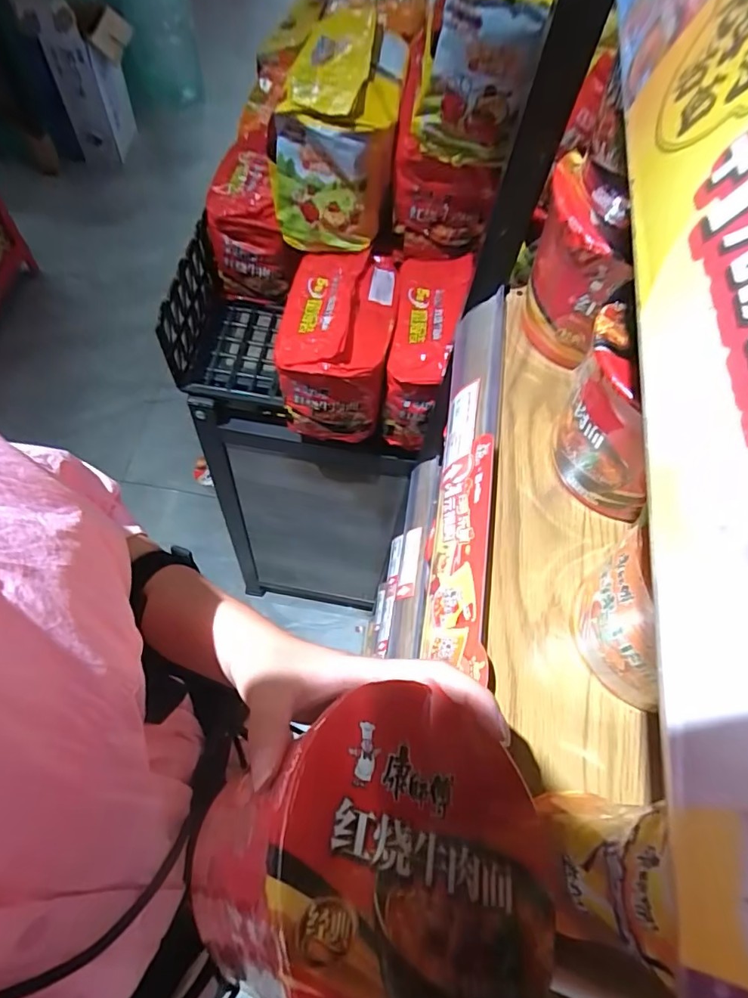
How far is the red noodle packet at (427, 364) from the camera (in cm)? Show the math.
Edges: (442, 258), (388, 445)
Actual span ≈ 25.6 cm
Span in the image = √((442 - 388)² + (445 - 258)²) = 195 px
Focal length ≈ 520 px
Depth = focal length × actual span / span in the image = 520 × 25.6 / 195 = 68.3 cm
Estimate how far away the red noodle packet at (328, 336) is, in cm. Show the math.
Edges: (348, 254), (317, 438)
Actual span ≈ 24.8 cm
Span in the image = √((348 - 317)² + (438 - 254)²) = 187 px
Depth = focal length × actual span / span in the image = 520 × 24.8 / 187 = 69.0 cm
